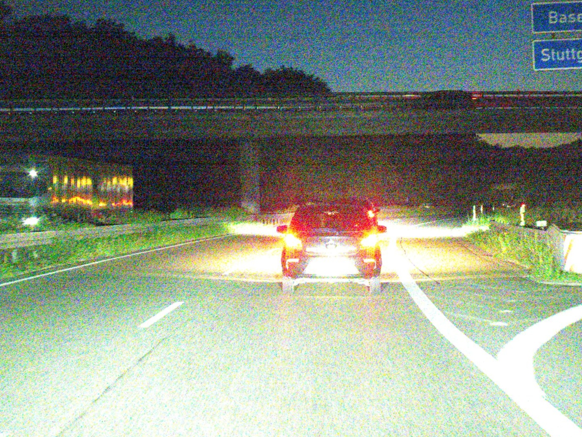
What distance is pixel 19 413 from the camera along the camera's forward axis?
9.92 m

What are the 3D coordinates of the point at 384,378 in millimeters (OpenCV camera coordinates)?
(801, 1354, 12040)

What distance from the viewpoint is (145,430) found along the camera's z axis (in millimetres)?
9181

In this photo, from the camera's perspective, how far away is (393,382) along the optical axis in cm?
1186

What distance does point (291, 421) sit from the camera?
9.56m

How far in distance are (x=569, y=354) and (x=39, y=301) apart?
8.95m

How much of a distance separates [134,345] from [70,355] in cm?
113

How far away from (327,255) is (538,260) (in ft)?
38.2

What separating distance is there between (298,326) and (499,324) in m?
2.54

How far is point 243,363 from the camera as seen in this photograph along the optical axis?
42.6 ft

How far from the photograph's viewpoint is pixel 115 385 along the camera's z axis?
11367 millimetres

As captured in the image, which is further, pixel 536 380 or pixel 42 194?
pixel 42 194

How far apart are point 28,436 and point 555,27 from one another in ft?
87.1

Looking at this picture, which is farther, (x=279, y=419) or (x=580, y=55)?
(x=580, y=55)

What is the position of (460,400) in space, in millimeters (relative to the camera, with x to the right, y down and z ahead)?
(1295, 1379, 10766)

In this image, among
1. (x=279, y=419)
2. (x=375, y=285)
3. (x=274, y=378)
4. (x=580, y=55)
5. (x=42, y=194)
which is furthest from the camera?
(x=42, y=194)

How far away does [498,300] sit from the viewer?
70.7 feet

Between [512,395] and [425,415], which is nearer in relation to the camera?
[425,415]

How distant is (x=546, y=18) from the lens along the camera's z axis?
33.5 meters

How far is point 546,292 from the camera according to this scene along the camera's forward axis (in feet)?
77.0

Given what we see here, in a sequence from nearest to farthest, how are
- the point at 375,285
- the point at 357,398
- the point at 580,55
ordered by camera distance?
the point at 357,398, the point at 375,285, the point at 580,55

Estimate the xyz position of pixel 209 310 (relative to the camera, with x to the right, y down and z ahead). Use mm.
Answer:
(-1099, 1236, 19159)

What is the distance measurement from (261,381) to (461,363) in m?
2.39
